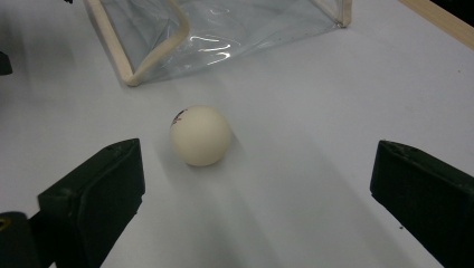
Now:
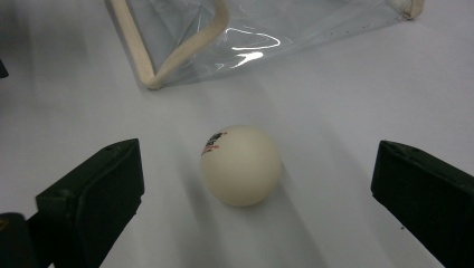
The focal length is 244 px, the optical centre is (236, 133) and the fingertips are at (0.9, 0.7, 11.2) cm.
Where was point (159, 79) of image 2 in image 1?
[137, 78]
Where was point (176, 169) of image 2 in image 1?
[152, 144]
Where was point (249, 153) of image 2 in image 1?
[206, 123]
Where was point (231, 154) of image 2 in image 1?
[192, 123]
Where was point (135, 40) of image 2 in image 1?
[116, 48]
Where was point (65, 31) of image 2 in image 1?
[55, 42]
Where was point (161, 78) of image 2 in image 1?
[139, 77]
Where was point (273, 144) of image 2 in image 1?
[224, 118]
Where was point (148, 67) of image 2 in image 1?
[127, 69]
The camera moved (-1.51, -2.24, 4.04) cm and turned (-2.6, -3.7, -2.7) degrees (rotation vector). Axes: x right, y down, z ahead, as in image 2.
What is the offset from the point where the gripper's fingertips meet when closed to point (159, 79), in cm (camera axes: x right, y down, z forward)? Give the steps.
Same point in image 1: (137, 78)
Lens distortion: small
Corrected for the turn = (137, 78) rotated by (2.6, 3.7, 2.7) degrees = (157, 63)
Shift in y = 63 - 79 = -16 px
Pixels from centre = 63 - 133 = -70 px
Depth = (focal length × move down - pixels from centre × move ahead) / shift = (244 × (-2.24) - (-70) × 4.04) / (-16) = (-546.56 - (-282.8)) / (-16) = -263.76 / (-16) = 16.5 cm
Right of the camera = (x - centre x) × depth / focal length = (159 - 236) × 16.5 / 244 = -5.2 cm
Down from the camera = (y - centre y) × depth / focal length = (79 - 133) × 16.5 / 244 = -3.7 cm
From the fingertips = (right, down, depth) - fingertips = (-5.2, -3.7, 16.5) - (0.9, 0.7, 11.2) = (-6.1, -4.4, 5.3) cm
If I closed now, would that point be between the fingertips? no
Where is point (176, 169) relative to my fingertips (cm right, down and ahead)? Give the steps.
Same point in image 1: (152, 144)
Lens distortion: small
Corrected for the turn = (152, 144) rotated by (2.6, 3.7, 2.7) degrees = (169, 129)
Shift in y = 129 - 169 = -40 px
Pixels from centre = 129 - 133 = -4 px
Depth = (focal length × move down - pixels from centre × move ahead) / shift = (244 × (-2.24) - (-4) × 4.04) / (-40) = (-546.56 - (-16.16)) / (-40) = -530.4 / (-40) = 13.3 cm
Right of the camera = (x - centre x) × depth / focal length = (176 - 236) × 13.3 / 244 = -3.3 cm
Down from the camera = (y - centre y) × depth / focal length = (169 - 133) × 13.3 / 244 = 2.0 cm
From the fingertips = (right, down, depth) - fingertips = (-3.3, 2.0, 13.3) - (0.9, 0.7, 11.2) = (-4.2, 1.3, 2.1) cm
If I closed now, would that point be between the fingertips? no
